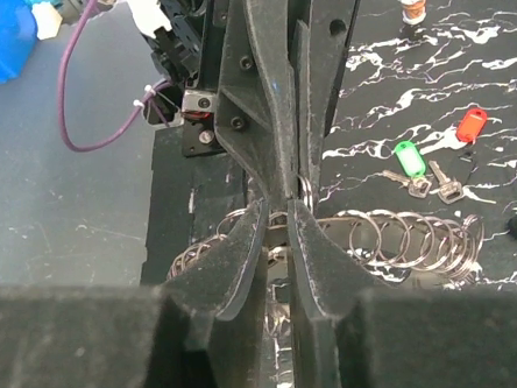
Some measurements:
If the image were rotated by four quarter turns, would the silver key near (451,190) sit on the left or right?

Right.

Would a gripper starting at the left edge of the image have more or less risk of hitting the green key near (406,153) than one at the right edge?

Less.

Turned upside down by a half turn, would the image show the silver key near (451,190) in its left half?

Yes.

